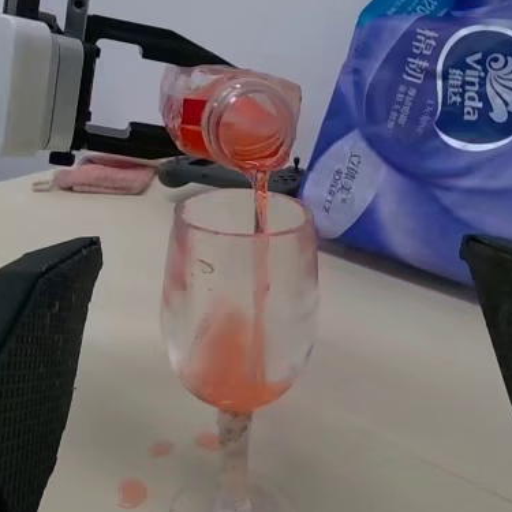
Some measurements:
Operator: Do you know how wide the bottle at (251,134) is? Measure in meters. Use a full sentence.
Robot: Side to side, the width of the bottle at (251,134) is about 0.042 m.
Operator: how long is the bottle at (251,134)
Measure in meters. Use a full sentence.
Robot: Measured along its longest side, the bottle at (251,134) is about 0.066 m.
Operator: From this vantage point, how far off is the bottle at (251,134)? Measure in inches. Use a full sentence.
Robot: Measured from the camera, the bottle at (251,134) is 9.1 in away.
